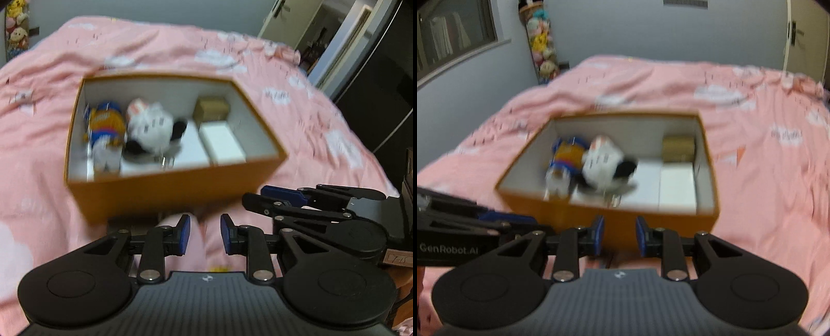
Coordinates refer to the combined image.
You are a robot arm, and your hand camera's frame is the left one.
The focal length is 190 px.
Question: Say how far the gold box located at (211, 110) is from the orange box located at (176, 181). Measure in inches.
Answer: 8.7

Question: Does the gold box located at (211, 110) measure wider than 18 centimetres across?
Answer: Nope.

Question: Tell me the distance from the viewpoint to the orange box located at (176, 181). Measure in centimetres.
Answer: 20.7

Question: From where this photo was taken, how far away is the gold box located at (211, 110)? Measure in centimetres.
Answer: 37.6

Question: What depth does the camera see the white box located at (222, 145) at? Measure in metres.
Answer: 0.372

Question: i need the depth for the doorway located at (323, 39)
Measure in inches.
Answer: 117.8

